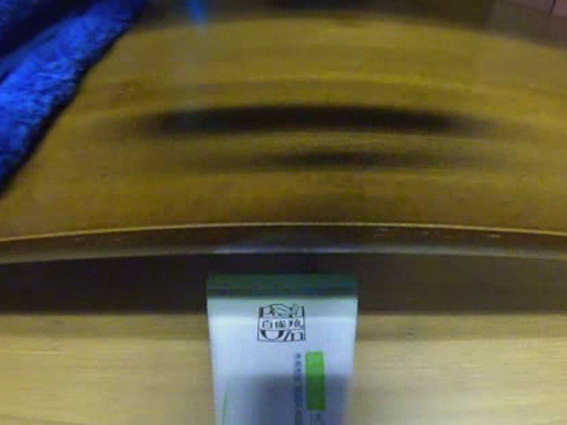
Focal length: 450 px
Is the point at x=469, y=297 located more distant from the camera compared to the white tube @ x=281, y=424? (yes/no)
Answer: yes
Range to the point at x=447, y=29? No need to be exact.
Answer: From where the picture was taken, the point at x=447, y=29 is about 6 inches away.
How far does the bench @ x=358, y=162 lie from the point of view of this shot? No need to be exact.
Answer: The bench @ x=358, y=162 appears at a camera distance of 4 inches.
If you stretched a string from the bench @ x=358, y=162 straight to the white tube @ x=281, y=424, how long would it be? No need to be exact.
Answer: Taking depth into account, the bench @ x=358, y=162 and the white tube @ x=281, y=424 are 3 inches apart.
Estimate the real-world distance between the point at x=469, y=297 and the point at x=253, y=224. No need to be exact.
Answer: The distance separating the point at x=469, y=297 and the point at x=253, y=224 is roughly 6 inches.
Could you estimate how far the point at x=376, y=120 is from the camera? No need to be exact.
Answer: The camera's distance to the point at x=376, y=120 comes out to 5 inches.
